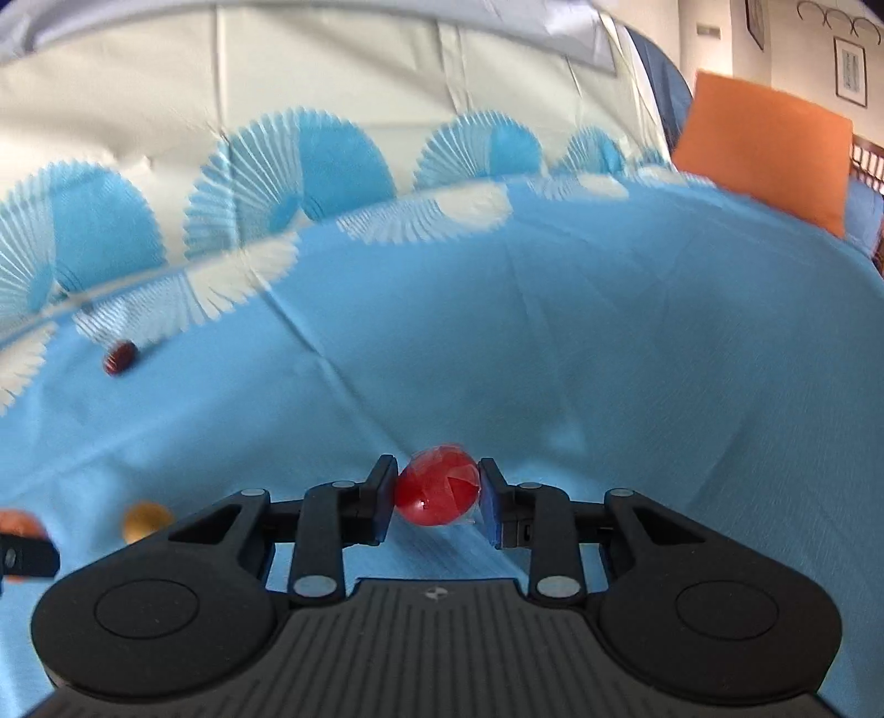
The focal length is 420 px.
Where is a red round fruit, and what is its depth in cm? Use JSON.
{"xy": [436, 491], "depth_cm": 12.4}
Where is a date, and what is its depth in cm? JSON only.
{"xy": [120, 356], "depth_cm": 24.5}
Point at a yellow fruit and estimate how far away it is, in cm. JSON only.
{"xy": [144, 519], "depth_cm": 13.8}
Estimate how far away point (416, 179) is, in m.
0.515
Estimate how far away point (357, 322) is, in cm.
28.6
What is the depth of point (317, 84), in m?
0.392
